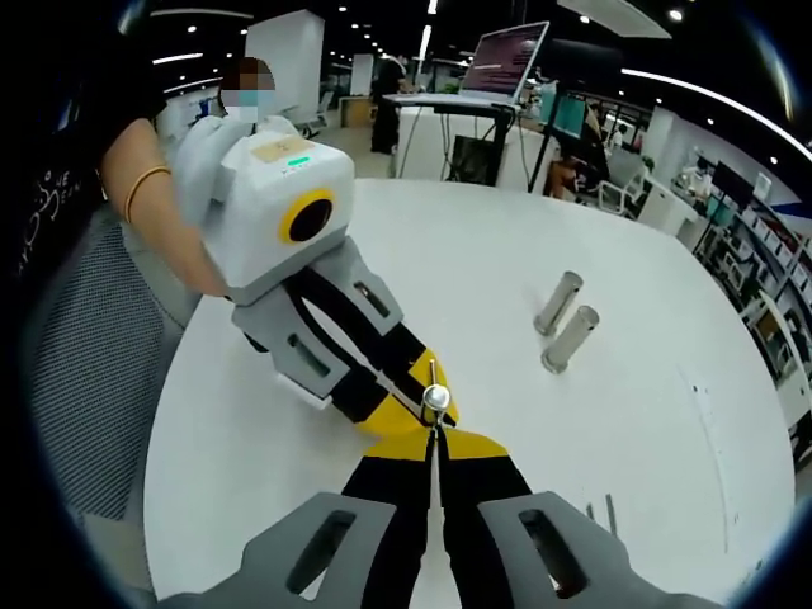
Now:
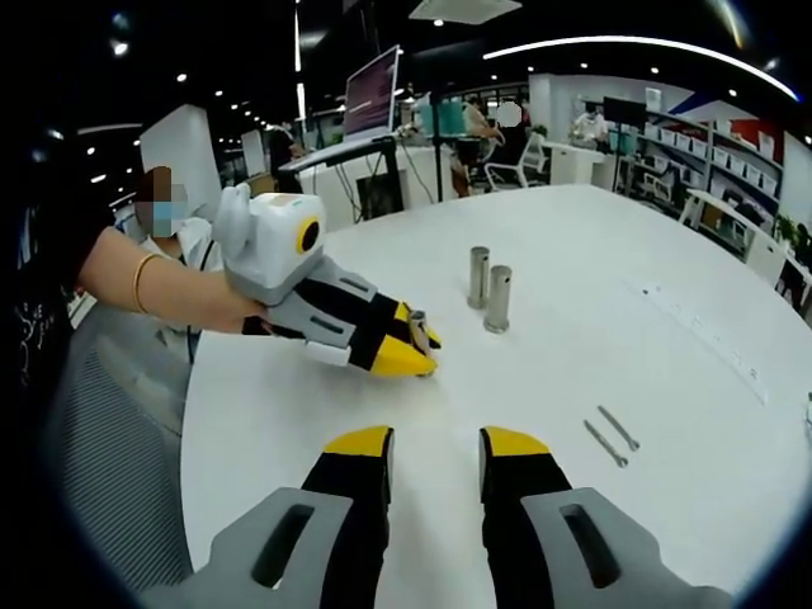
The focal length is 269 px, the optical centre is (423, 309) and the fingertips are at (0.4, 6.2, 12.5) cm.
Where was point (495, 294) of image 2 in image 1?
[570, 333]
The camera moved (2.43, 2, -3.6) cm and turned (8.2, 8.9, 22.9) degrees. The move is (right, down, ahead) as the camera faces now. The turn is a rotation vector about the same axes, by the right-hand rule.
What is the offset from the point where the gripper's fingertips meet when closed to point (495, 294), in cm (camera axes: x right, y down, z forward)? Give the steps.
Match in image 1: (570, 333)
Lens distortion: too large to triangulate
Depth: about 23.3 cm
Right of the camera: about 6.4 cm
Down from the camera: about -1.3 cm
Offset = (right, down, depth) - fingertips = (6.4, -1.3, 23.3) - (0.4, 6.2, 12.5) = (6.0, -7.5, 10.8) cm
Would the fingertips close on that exact spot? no
